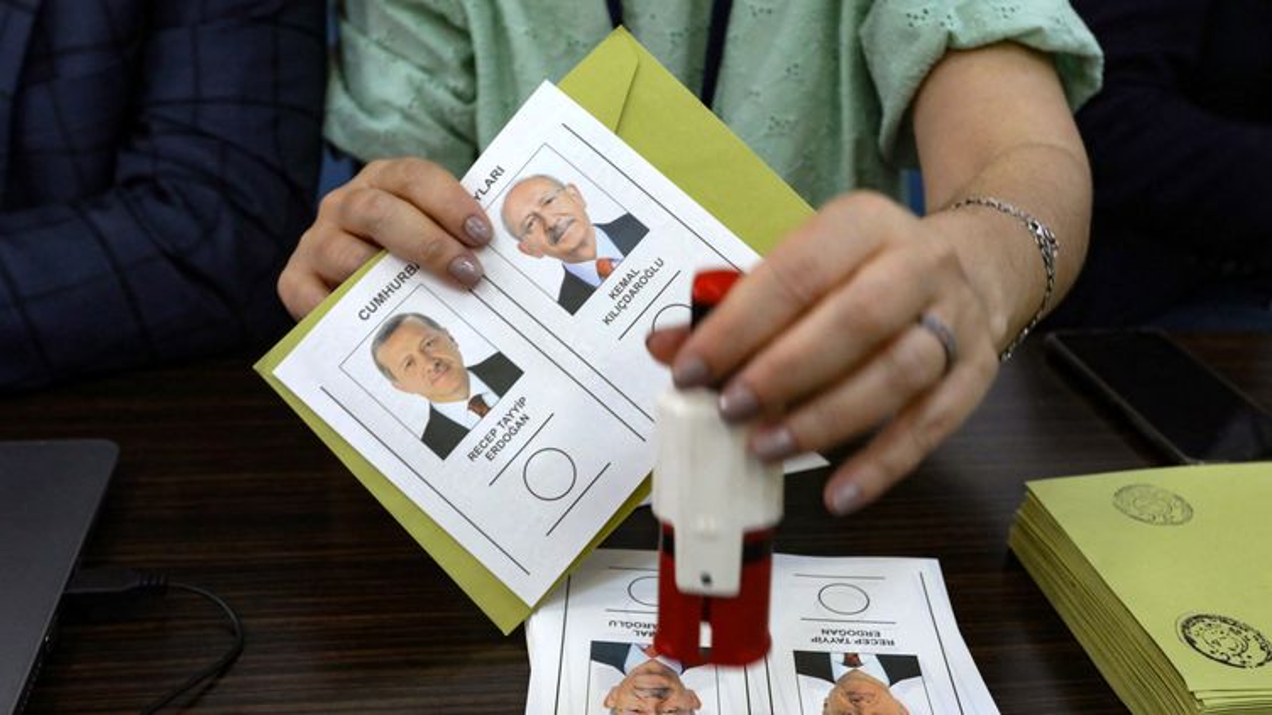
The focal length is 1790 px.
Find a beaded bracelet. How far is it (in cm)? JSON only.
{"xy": [1044, 251], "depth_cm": 71.0}
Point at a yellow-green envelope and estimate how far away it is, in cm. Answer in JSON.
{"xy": [687, 166], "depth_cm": 70.1}
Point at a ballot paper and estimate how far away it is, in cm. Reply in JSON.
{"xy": [523, 347], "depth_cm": 68.5}
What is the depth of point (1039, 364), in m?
0.88
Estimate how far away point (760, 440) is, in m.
0.53
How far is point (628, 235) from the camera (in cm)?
69.2
